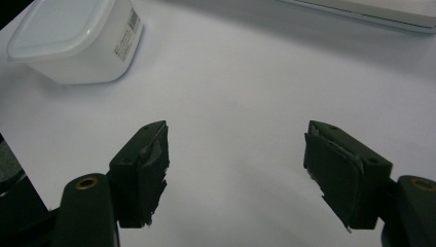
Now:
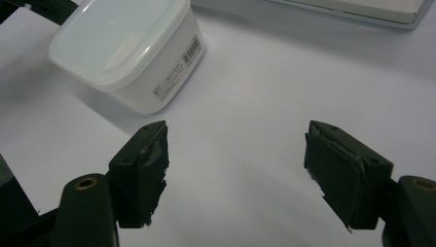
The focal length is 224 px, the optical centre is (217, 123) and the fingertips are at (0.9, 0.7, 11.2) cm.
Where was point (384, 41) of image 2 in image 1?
[402, 45]
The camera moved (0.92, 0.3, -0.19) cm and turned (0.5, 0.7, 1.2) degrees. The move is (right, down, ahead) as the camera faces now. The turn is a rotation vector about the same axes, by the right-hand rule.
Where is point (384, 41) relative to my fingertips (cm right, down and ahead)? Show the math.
In image 1: (402, 45)
Lens distortion: small, but there's too little parallax to triangulate reliably
Depth by eye ≈ 18.4 cm
Right of the camera = (x - centre x) * depth / focal length = (384 - 217) * 18.4 / 224 = 13.7 cm
Down from the camera = (y - centre y) * depth / focal length = (41 - 123) * 18.4 / 224 = -6.7 cm
Offset = (right, down, depth) - fingertips = (13.7, -6.7, 18.4) - (0.9, 0.7, 11.2) = (12.8, -7.4, 7.2) cm
If I closed now, would that point be between the fingertips? no
